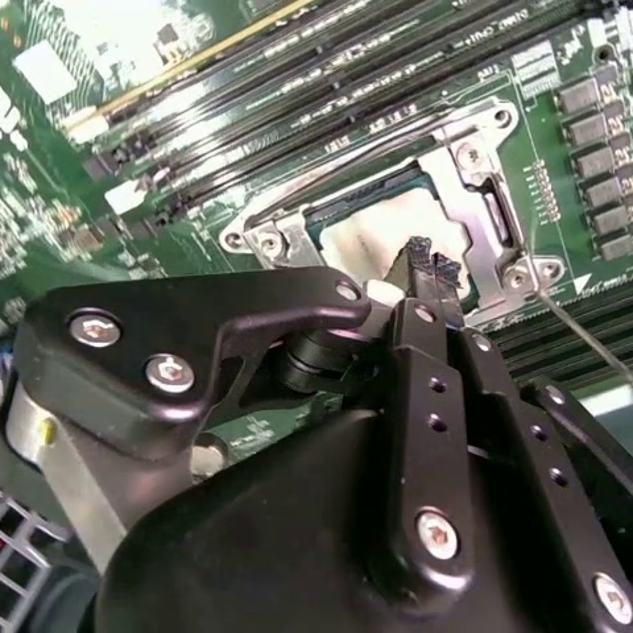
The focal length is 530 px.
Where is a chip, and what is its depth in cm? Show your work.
Location: (580, 95)
Endpoints: (559, 103), (598, 89)
Size in pixels = √((598 − 559)² + (103 − 89)²) = 41 px
Physical size ≈ 1.1 cm
Depth = focal length × physical size ÷ size in pixels = 530 × 1.1 ÷ 41 = 14.2 cm
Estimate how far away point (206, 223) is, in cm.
17.2
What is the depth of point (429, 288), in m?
0.137
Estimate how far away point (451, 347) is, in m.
0.122
